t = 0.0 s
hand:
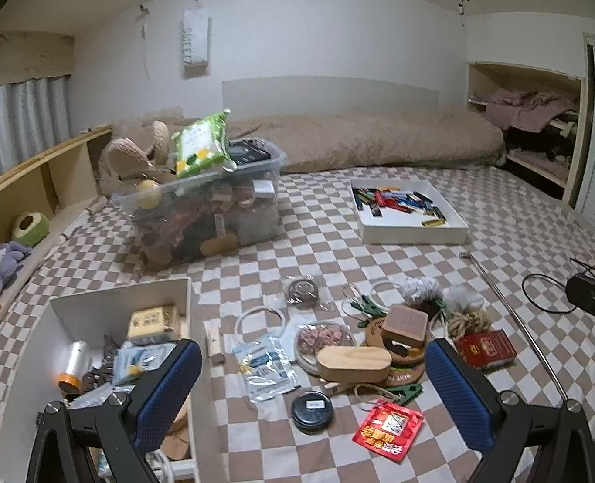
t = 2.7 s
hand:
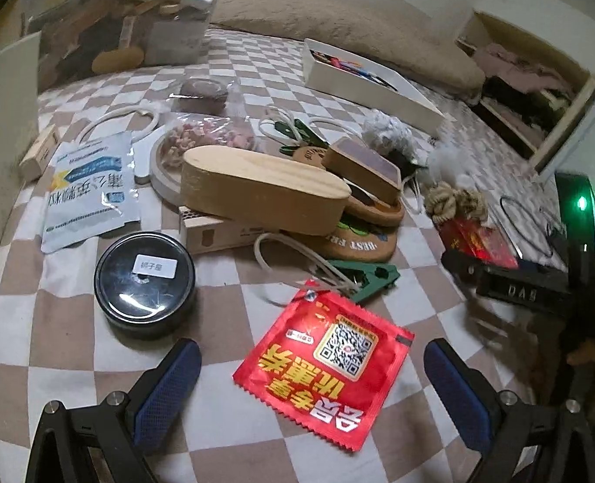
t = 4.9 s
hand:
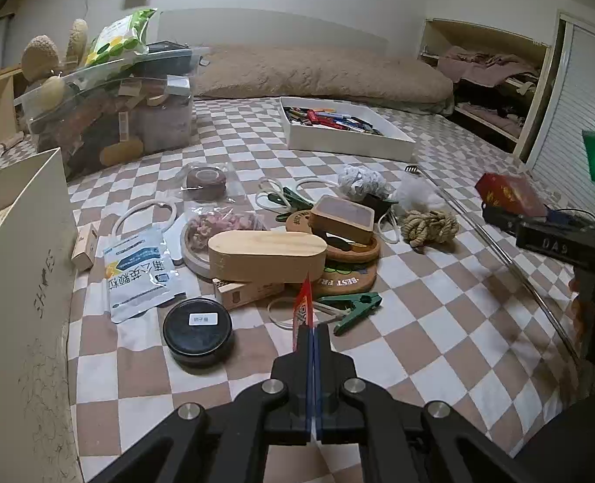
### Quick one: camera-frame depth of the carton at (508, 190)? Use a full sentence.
From where the picture was taken, the carton at (508, 190) is about 19.3 centimeters away.

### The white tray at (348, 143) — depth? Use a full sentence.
The white tray at (348, 143) sits 49.2 centimeters from the camera.

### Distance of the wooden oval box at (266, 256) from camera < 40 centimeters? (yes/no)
yes

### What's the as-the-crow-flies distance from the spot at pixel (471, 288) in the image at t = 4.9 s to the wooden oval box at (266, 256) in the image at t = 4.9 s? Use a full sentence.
From the spot at pixel (471, 288) in the image at t = 4.9 s to the wooden oval box at (266, 256) in the image at t = 4.9 s it is 21.9 centimeters.

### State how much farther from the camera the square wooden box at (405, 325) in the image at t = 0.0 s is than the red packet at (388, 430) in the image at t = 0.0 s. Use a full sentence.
The difference in camera distance, the square wooden box at (405, 325) in the image at t = 0.0 s minus the red packet at (388, 430) in the image at t = 0.0 s, is 11.2 centimeters.

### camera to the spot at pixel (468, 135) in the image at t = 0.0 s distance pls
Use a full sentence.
The spot at pixel (468, 135) in the image at t = 0.0 s lies at roughly 101.4 centimeters from the camera.

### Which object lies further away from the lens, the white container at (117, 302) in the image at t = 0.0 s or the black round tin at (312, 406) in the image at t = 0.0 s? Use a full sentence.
Between the white container at (117, 302) in the image at t = 0.0 s and the black round tin at (312, 406) in the image at t = 0.0 s, the more distant from the lens is the white container.

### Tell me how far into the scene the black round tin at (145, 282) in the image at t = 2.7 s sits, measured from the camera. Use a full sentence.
The estimated depth of the black round tin at (145, 282) in the image at t = 2.7 s from the camera is 10.0 centimeters.

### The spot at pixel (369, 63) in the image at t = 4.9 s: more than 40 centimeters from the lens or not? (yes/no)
yes

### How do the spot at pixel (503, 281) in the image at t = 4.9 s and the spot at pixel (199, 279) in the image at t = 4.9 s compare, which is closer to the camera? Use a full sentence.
From the camera's viewpoint, the closer of the spot at pixel (503, 281) in the image at t = 4.9 s and the spot at pixel (199, 279) in the image at t = 4.9 s is the spot at pixel (199, 279) in the image at t = 4.9 s.

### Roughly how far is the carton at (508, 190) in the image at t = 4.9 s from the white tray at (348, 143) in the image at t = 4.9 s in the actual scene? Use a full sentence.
The distance separating the carton at (508, 190) in the image at t = 4.9 s and the white tray at (348, 143) in the image at t = 4.9 s is roughly 34.6 centimeters.

